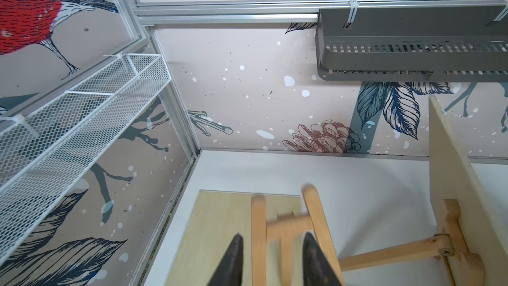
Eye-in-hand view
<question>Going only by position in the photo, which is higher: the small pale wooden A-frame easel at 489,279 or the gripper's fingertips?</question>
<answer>the gripper's fingertips</answer>
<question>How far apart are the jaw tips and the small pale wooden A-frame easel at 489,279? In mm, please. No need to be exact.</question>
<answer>281 millimetres</answer>
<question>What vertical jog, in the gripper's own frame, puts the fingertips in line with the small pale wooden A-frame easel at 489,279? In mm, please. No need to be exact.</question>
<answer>down: 139 millimetres</answer>
